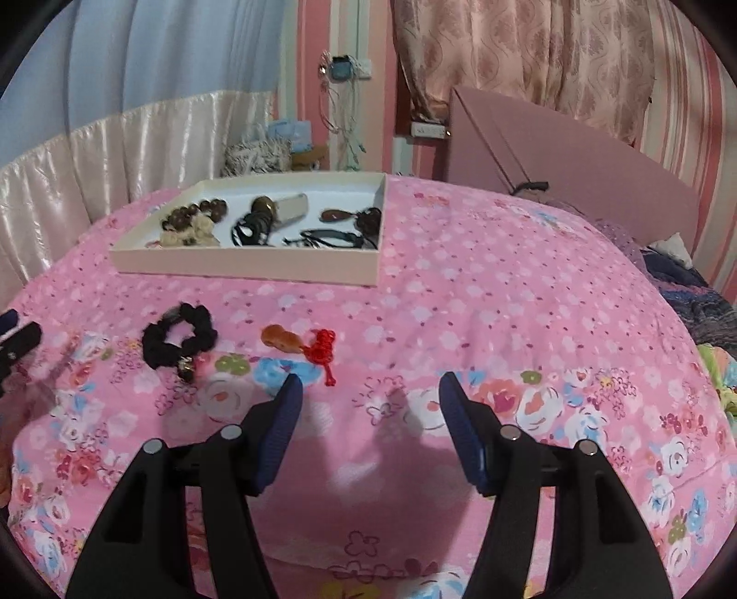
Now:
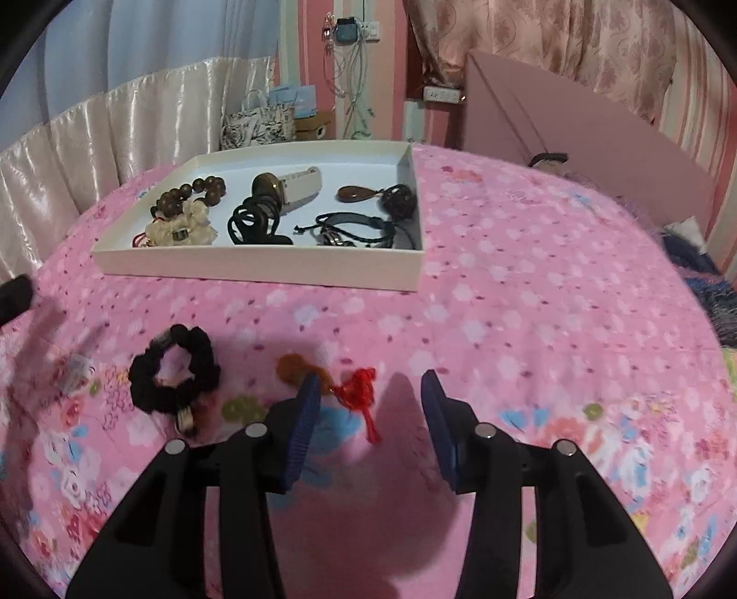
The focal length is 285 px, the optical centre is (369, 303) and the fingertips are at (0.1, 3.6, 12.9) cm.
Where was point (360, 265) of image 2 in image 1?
[331, 264]
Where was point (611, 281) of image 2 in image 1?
[561, 279]
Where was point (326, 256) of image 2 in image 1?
[304, 256]
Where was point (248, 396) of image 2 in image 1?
[237, 353]
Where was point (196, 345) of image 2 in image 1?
[199, 321]
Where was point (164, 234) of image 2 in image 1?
[176, 240]
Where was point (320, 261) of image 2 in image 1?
[299, 260]
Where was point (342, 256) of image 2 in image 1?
[316, 256]
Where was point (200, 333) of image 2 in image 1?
[203, 310]
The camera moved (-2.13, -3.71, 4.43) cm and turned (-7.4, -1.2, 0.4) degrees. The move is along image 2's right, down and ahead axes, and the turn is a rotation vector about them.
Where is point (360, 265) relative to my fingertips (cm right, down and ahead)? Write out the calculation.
Same point in image 1: (331, 264)
Lens distortion: small
Without the rotation = (331, 264) rotated by (7.4, 1.2, -0.4) degrees = (336, 226)
Parallax in y = 226 - 265 = -39 px
Pixels from centre = 226 - 303 = -77 px
Depth = (focal length · move down - pixels from centre · move ahead) / parallax = (285 · (-3.71) - (-77) · 4.43) / (-39) = (-1057.35 - (-341.11)) / (-39) = -716.24 / (-39) = 18.4 cm
Right of the camera = (x - centre x) · depth / focal length = (360 - 369) · 18.4 / 285 = -0.6 cm
Down from the camera = (y - centre y) · depth / focal length = (265 - 303) · 18.4 / 285 = -2.5 cm
Offset = (right, down, depth) - fingertips = (-0.6, -2.5, 18.4) - (0.1, 3.6, 12.9) = (-0.7, -6.1, 5.5) cm
Is that point where the fingertips would close? no
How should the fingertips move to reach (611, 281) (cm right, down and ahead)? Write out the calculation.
Same point in image 1: (561, 279)
Lens distortion: noticeable, but triangulation still works here
Without the rotation = (561, 279) rotated by (7.4, 1.2, -0.4) degrees = (573, 239)
Parallax in y = 239 - 281 = -42 px
Pixels from centre = 239 - 303 = -64 px
Depth = (focal length · move down - pixels from centre · move ahead) / parallax = (285 · (-3.71) - (-64) · 4.43) / (-42) = (-1057.35 - (-283.52)) / (-42) = -773.83 / (-42) = 18.4 cm
Right of the camera ≈ 21.6 cm
Down from the camera ≈ -2.0 cm
Offset = (right, down, depth) - fingertips = (21.6, -2.0, 18.4) - (0.1, 3.6, 12.9) = (21.5, -5.6, 5.5) cm
Is that point where the fingertips would close? no
